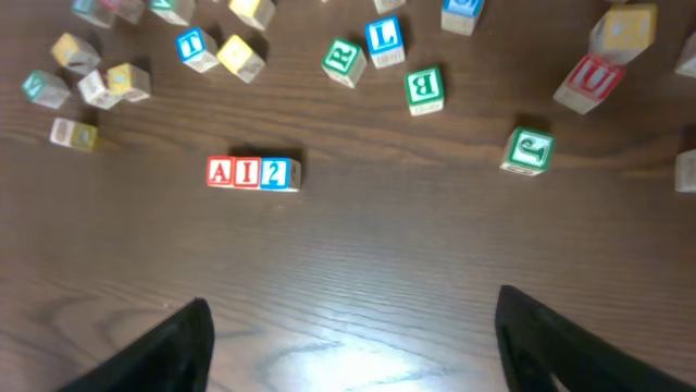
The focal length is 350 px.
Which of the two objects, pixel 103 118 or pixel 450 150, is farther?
pixel 103 118

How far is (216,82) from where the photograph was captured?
0.396 metres

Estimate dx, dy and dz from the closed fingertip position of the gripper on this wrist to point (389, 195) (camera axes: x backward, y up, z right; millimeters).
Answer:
(-244, 33, 44)

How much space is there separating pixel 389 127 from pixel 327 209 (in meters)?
0.101

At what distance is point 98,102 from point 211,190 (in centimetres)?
17.8

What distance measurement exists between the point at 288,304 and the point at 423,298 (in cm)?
13.4

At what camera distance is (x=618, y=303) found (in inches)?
11.23

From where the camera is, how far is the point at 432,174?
330mm

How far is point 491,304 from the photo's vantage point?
12.20 inches

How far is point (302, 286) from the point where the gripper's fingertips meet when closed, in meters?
0.270

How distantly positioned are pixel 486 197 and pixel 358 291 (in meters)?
0.148

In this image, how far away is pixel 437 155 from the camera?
330 mm

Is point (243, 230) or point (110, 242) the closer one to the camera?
point (243, 230)

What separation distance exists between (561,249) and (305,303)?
0.785 feet

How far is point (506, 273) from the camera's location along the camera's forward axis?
30.8 centimetres

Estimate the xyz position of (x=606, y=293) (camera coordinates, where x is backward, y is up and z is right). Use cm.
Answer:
(-28.8, -8.2, 21.6)

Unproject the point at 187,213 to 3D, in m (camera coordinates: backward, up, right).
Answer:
(-0.395, -0.022, -0.176)

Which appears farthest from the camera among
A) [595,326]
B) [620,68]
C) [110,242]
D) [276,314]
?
[110,242]

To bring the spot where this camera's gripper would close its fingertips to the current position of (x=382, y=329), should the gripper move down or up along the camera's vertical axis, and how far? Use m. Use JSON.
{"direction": "down", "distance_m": 0.092}

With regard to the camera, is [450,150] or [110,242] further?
[110,242]

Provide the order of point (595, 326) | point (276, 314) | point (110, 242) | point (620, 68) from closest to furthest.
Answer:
point (620, 68) → point (595, 326) → point (276, 314) → point (110, 242)

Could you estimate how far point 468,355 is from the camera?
0.312 meters

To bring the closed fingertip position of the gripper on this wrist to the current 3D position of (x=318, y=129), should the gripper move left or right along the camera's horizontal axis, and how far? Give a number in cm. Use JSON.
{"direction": "left", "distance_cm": 2.7}

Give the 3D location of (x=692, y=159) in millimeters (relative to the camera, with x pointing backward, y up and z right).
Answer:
(-266, 26, 264)

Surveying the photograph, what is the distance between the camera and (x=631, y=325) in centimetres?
28.2

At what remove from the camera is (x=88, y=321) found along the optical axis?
0.421 m

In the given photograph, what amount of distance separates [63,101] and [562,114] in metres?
0.575
